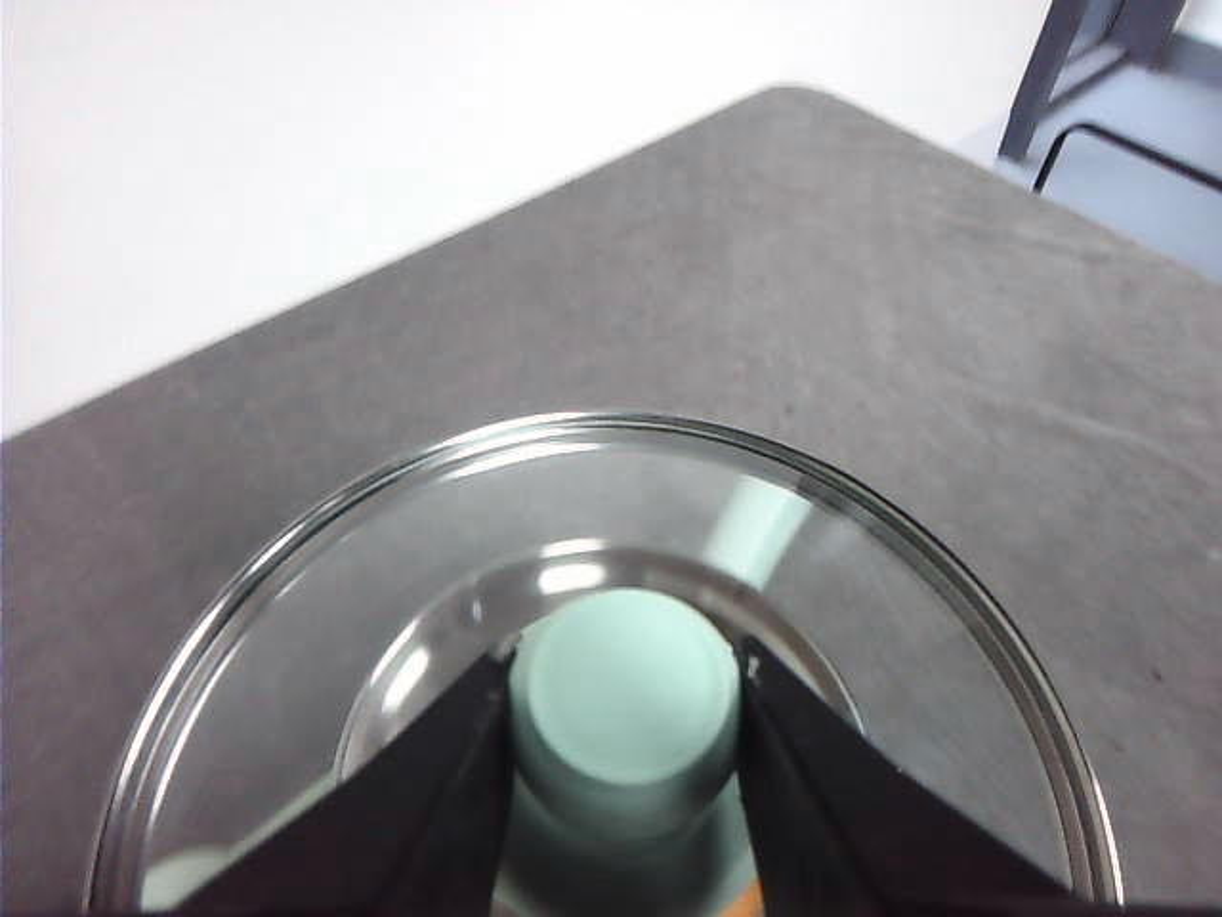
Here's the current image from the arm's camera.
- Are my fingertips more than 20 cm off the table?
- yes
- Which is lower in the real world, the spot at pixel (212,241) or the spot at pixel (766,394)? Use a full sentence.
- Of the spot at pixel (212,241) and the spot at pixel (766,394), the spot at pixel (766,394) is lower.
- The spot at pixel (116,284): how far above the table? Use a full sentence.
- The spot at pixel (116,284) is 6.3 cm above the table.
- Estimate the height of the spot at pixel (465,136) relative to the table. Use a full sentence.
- The spot at pixel (465,136) is 6.8 cm above the table.
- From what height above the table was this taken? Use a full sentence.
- The camera is 38.8 cm above the table.
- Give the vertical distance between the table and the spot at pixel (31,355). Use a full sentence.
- Relative to the table, the height of the spot at pixel (31,355) is 4.1 cm.
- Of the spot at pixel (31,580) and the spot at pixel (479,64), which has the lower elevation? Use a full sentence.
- Of the spot at pixel (31,580) and the spot at pixel (479,64), the spot at pixel (31,580) is lower.
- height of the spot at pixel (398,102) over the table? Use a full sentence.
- Relative to the table, the height of the spot at pixel (398,102) is 10.9 cm.
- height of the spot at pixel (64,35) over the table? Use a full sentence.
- Measured up from the table, the spot at pixel (64,35) is at 19.7 cm.
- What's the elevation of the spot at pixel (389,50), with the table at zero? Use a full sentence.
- The spot at pixel (389,50) is 14.4 cm above the table.
